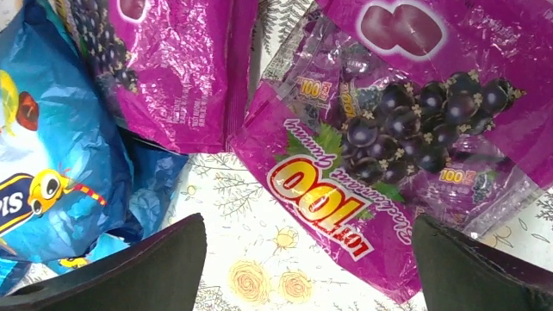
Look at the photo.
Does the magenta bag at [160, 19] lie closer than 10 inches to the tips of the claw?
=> Yes
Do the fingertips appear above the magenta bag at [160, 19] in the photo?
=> No
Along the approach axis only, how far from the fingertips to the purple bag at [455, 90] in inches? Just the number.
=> 1.9
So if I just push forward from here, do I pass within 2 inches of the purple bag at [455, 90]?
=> No
